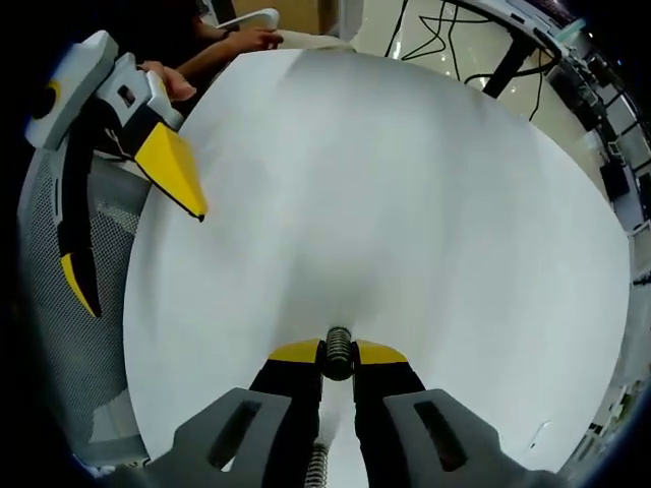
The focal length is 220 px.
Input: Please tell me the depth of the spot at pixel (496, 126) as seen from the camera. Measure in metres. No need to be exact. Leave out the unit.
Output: 0.17
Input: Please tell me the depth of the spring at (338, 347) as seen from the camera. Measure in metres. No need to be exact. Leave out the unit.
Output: 0.11
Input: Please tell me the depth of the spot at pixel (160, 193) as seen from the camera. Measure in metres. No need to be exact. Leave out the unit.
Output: 0.16
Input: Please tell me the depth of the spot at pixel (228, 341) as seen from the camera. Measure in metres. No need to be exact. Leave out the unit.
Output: 0.14
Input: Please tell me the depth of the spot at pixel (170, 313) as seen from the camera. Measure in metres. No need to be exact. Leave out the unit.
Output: 0.14
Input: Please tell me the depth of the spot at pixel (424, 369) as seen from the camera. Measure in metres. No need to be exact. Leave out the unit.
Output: 0.14
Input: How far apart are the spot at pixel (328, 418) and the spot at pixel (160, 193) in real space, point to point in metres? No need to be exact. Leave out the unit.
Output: 0.26
